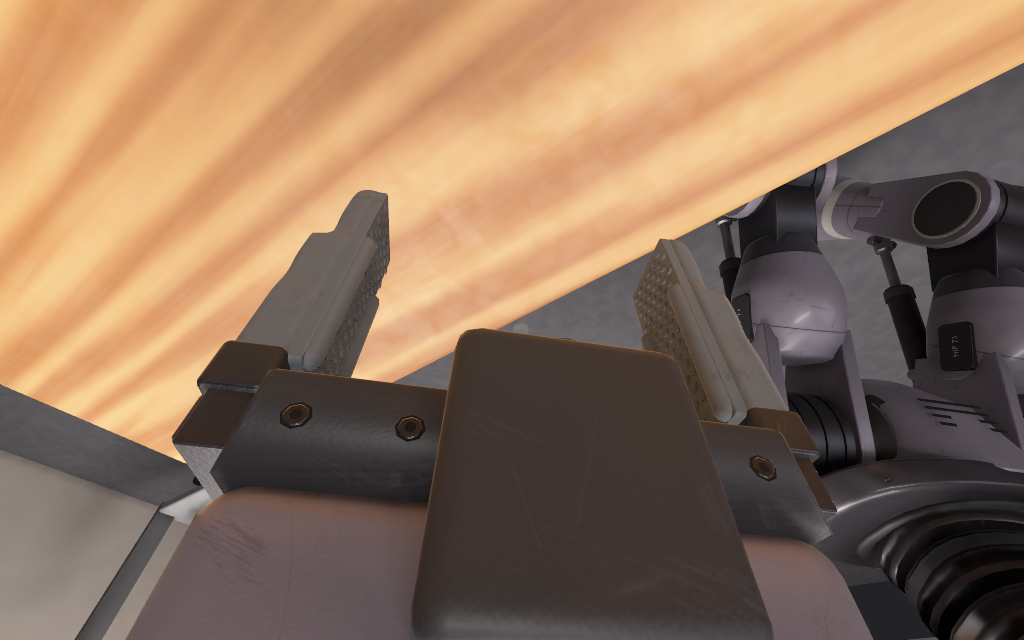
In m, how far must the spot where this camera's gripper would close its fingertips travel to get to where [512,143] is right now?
0.124

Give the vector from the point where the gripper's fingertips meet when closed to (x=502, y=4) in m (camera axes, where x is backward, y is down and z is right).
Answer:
(-0.050, -0.127, -0.008)

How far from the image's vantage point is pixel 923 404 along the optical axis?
0.477 m

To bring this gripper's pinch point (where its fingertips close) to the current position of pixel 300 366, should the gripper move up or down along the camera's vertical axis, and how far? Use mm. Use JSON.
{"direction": "down", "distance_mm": 36}

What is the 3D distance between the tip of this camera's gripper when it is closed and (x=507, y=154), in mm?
124

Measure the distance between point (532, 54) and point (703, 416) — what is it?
0.661 ft

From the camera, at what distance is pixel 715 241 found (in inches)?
44.93

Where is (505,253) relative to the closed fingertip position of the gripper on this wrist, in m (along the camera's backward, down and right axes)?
(-0.148, -0.022, -0.008)

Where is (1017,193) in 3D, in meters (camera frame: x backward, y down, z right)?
(-0.576, -0.172, 0.687)

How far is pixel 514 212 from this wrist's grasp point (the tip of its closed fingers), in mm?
134

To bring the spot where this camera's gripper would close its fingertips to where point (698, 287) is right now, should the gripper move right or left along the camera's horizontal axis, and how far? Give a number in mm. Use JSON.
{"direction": "right", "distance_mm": 54}

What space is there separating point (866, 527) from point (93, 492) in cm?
314.4

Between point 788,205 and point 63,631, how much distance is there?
3160 mm

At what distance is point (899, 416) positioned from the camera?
476 millimetres

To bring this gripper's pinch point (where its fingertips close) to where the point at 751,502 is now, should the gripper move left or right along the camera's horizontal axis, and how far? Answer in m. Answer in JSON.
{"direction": "right", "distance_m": 0.036}

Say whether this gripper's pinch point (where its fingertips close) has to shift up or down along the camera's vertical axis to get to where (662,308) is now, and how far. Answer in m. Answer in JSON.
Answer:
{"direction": "down", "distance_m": 0.022}

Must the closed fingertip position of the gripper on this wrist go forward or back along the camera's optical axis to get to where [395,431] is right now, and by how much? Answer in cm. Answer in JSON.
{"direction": "back", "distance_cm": 8.9}

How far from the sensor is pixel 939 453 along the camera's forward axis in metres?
0.433

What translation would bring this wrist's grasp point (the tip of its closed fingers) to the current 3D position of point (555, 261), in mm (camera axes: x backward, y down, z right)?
(-151, -16, 28)

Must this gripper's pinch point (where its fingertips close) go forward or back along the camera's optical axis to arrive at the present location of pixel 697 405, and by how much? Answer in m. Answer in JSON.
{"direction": "back", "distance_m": 0.045}
